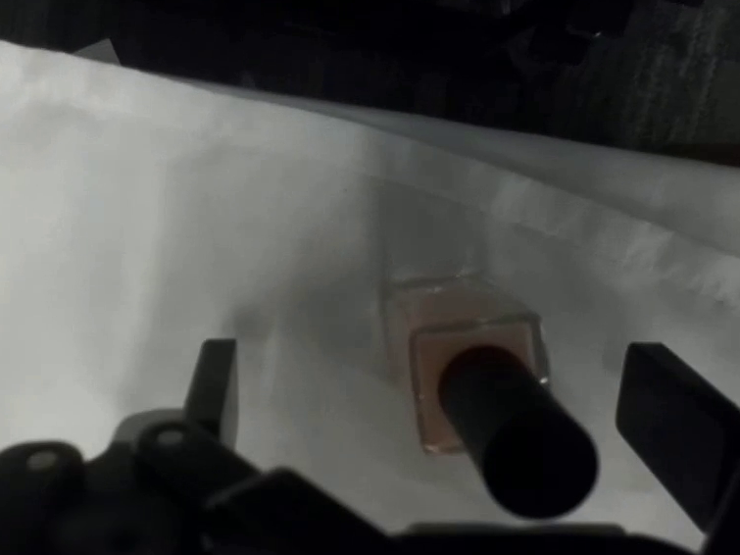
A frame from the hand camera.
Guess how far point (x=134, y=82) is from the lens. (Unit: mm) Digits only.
169
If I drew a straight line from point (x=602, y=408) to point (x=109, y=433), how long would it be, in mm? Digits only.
129
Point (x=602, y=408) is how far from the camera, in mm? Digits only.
194
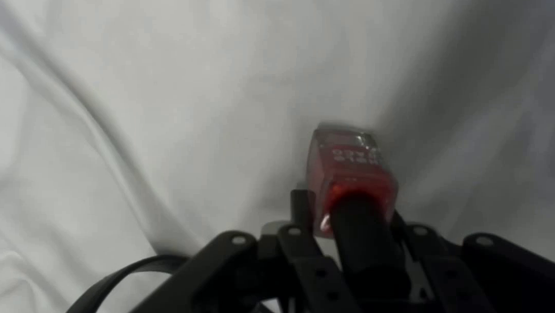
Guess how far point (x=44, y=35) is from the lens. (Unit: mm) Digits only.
200
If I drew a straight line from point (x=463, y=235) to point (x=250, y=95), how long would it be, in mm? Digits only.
119
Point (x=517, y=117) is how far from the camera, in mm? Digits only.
161
